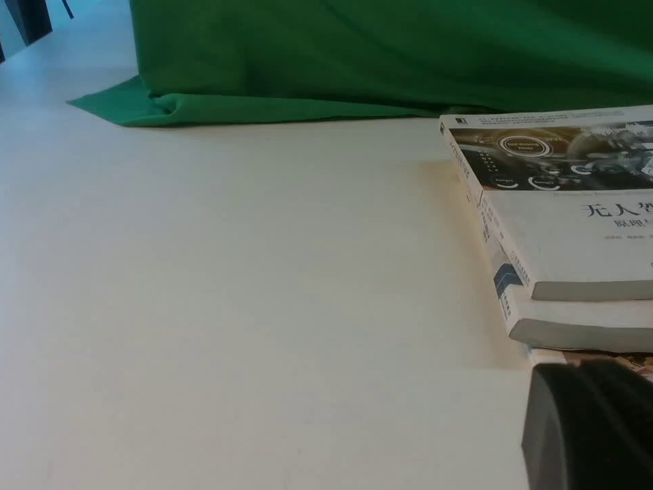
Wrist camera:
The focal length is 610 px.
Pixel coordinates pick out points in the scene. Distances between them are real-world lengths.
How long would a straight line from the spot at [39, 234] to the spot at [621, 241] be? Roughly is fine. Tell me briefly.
Just about 37 cm.
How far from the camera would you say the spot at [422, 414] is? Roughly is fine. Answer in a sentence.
That's 29 cm.
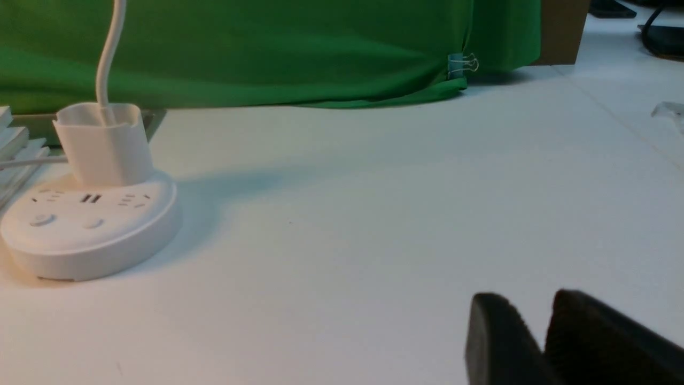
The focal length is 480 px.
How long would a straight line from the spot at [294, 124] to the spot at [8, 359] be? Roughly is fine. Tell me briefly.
Just about 37 cm.
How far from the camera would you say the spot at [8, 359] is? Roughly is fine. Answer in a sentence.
That's 29 cm.
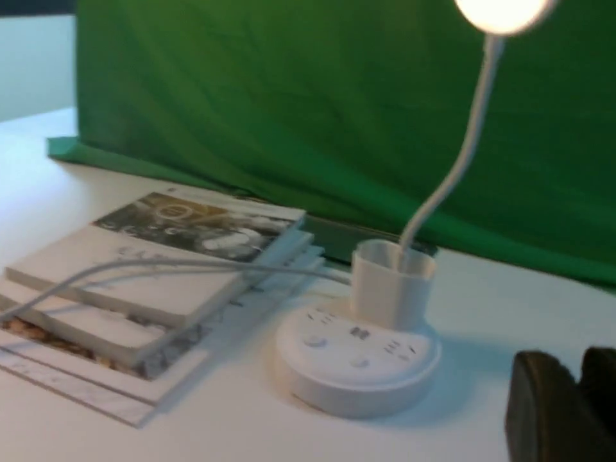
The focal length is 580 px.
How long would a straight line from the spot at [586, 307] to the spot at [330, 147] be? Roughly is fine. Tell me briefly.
Just about 35 cm.
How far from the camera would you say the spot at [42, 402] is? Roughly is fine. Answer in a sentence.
That's 43 cm.
